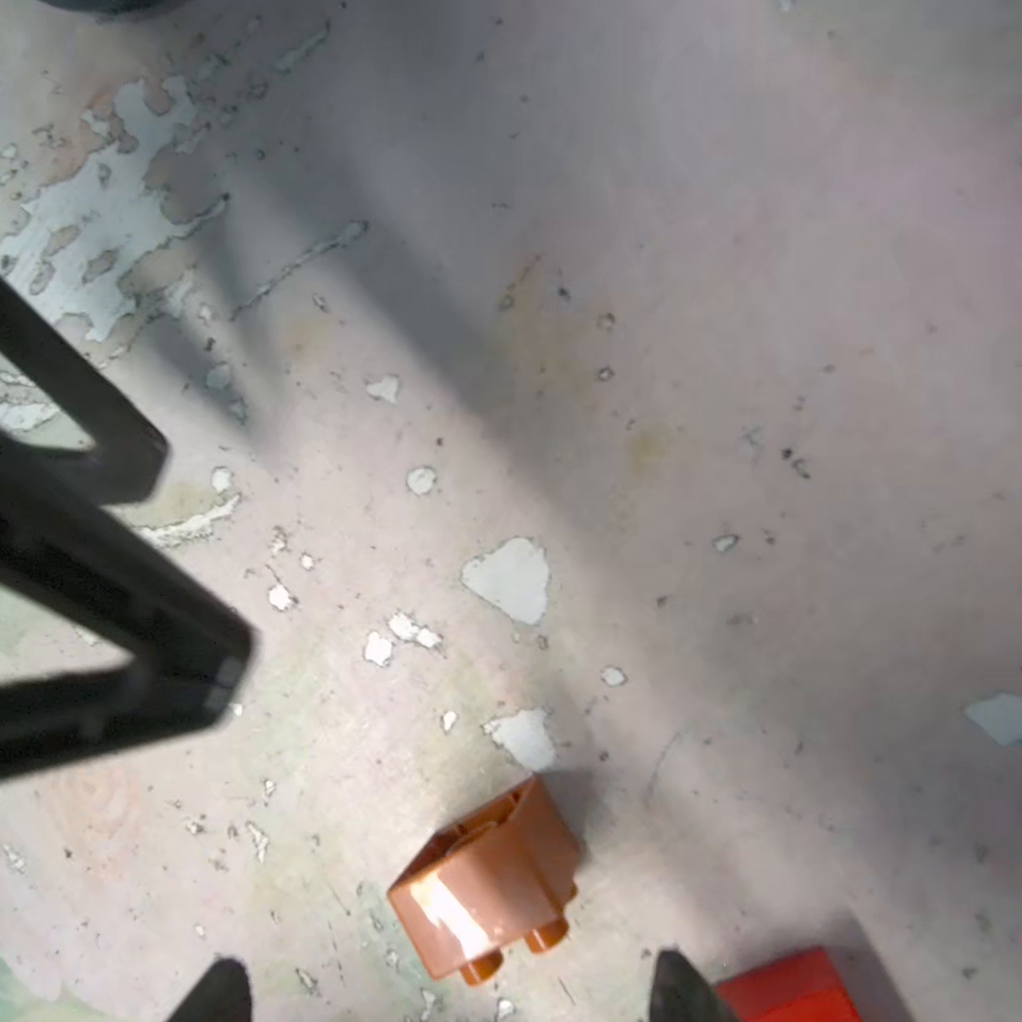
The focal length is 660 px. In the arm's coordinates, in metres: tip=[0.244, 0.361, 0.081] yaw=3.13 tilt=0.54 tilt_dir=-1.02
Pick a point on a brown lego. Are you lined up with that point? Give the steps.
Brown lego: pixel (483, 893)
Spot straight below the gripper: (490, 871)
Gap right in the image ≈ -0.002 m
Gap up in the image ≈ -0.004 m
Image right, in the arm's axes = (cos(yaw), sin(yaw)) = (cos(3.13), sin(3.13)) = (-1.000, 0.012)
Image up, in the arm's axes = (-sin(yaw), cos(yaw)) = (-0.012, -1.000)
Move = gap right × image right + gap up × image up = -0.002 × (-1.000, 0.012) + (-0.004) × (-0.012, -1.000) = (0.002, 0.004) m
Target = tip + move = (0.244, 0.361) + (0.002, 0.004) = (0.246, 0.365) m
Length of the move = √(0.002² + 0.004²) = 0.004 m
Lined up (within 0.02 m)? 0.004 < 0.02, so yes
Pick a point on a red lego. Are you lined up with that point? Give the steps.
Red lego: pixel (788, 999)
Spot straight below the gripper: (490, 871)
Gap right in the image ≈ 0.056 m
Gap up in the image ≈ -0.022 m
Image right, in the arm's axes = (cos(yaw), sin(yaw)) = (cos(3.13), sin(3.13)) = (-1.000, 0.012)
Image up, in the arm's axes = (-sin(yaw), cos(yaw)) = (-0.012, -1.000)
Move = gap right × image right + gap up × image up = 0.056 × (-1.000, 0.012) + (-0.022) × (-0.012, -1.000) = (-0.056, 0.023) m
Target = tip + move = (0.244, 0.361) + (-0.056, 0.023) = (0.188, 0.384) m
Length of the move = √((-0.056)² + 0.023²) = 0.061 m
Lined up (within 0.02 m)? 0.061 ≥ 0.02, so no
